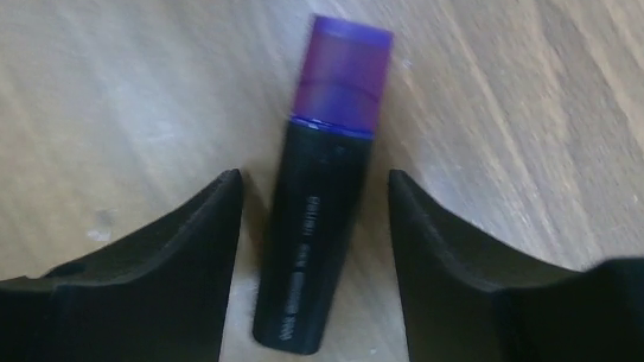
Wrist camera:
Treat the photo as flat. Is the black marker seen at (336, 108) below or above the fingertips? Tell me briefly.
In the photo, the black marker seen at (336, 108) is above the fingertips.
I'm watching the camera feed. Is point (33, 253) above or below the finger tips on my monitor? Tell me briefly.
In the image, point (33, 253) is below the finger tips.
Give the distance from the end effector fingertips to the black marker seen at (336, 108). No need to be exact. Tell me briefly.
Estimated at 3 centimetres.
